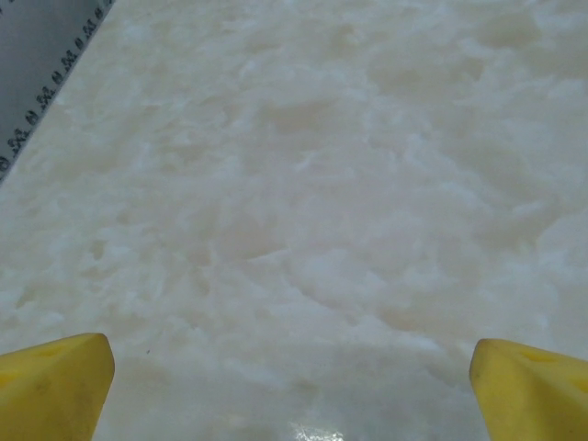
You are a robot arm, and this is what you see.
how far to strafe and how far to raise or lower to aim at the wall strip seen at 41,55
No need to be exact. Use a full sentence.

To face the wall strip seen at 41,55 head-on, the hand should translate 10 inches to the left and 3 inches up.

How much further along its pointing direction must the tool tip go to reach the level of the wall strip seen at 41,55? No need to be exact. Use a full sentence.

Depth-wise, along the approach, the wall strip seen at 41,55 lies in front of the fingers by 13 inches.

